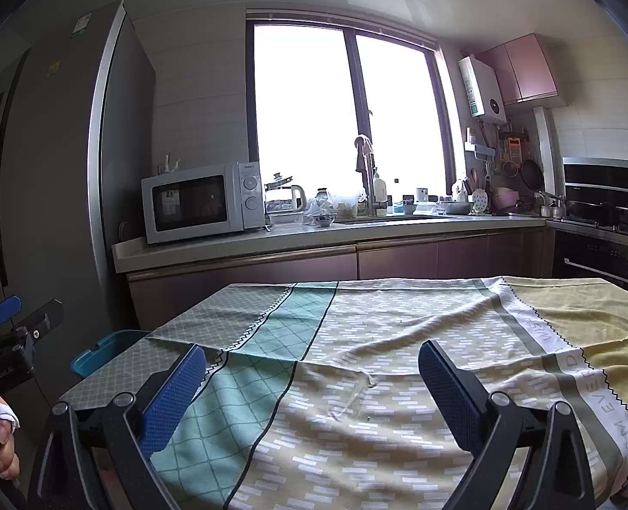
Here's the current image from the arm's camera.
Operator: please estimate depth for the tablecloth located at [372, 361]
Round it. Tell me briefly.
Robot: Approximately 26 cm.
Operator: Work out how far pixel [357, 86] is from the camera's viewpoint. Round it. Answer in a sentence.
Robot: It's about 141 cm away.
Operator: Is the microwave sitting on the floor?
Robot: No, the microwave is on the counter.
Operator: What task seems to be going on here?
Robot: It isn't clear yet, as your grippers are open and empty over a cloth-covered surface, perhaps ready to handle the cloth.
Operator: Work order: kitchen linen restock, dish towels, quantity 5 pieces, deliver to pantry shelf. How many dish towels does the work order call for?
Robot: The work order calls for 5 pieces.
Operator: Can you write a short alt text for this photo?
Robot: A robot's grippers reach over a patterned tablecloth in a kitchen with a bright window, a white microwave and a sink.
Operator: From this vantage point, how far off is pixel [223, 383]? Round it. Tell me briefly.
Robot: About 22 cm from the camera.
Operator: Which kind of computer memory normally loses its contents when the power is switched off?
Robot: RAM
